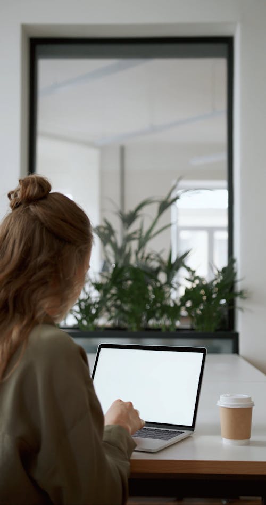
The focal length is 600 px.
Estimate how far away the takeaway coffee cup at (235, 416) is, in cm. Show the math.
Endpoints: (236, 393), (236, 444)
Physical size ≈ 11.0 cm
Apparent size = 444 − 393 = 51 px
Depth = focal length × physical size / apparent size = 600 × 11.0 / 51 = 129.4 cm
